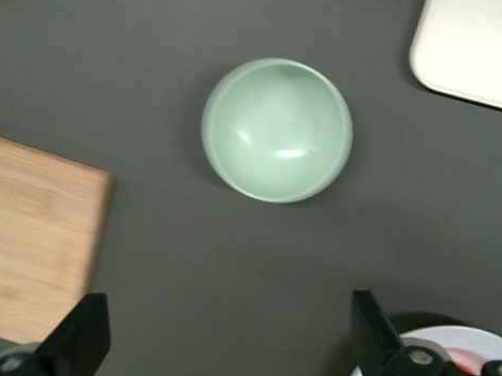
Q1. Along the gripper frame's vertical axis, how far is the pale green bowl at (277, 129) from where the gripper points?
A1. Up 2.9 inches

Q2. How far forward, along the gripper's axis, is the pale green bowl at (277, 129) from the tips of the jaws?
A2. 11.1 inches

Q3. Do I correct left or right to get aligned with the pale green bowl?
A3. Right

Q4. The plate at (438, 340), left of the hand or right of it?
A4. Right

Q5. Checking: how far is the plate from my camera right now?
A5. 17.7 inches

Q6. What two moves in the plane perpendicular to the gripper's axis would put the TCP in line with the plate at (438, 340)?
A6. Right 8.1 inches; down 6.2 inches

